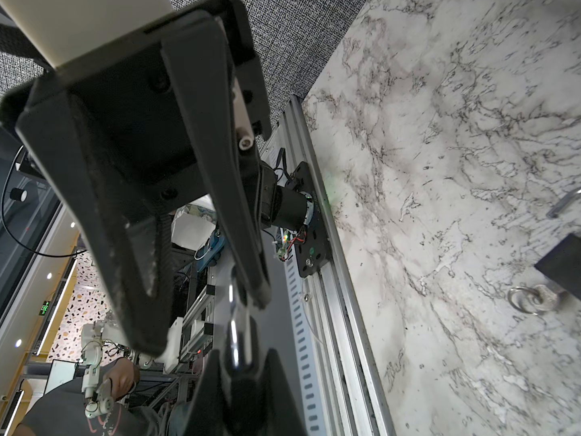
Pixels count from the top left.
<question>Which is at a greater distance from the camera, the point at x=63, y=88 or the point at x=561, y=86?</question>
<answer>The point at x=561, y=86</answer>
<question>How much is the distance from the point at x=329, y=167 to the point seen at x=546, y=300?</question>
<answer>About 30.1 cm</answer>
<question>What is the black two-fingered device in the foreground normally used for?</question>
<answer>Gripping and holding objects.</answer>
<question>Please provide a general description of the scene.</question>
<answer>The photo shows a robotics workspace seen from close to a black gripper, beside a pale surface with dark marbled veins. A metal rail runs along the edge of that surface, with a black device and coloured wires mounted near it. The background contains further robotic equipment, grey textured flooring and ceiling lights.</answer>
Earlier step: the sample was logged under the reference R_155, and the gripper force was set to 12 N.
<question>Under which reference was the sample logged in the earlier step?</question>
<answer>R_155</answer>
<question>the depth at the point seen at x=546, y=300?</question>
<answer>About 20.6 cm</answer>
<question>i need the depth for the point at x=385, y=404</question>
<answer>About 28.8 cm</answer>
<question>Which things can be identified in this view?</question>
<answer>A black gripper, a marbled surface, a metal rail, coloured wires, small metal rings and a dark flat object are in view.</answer>
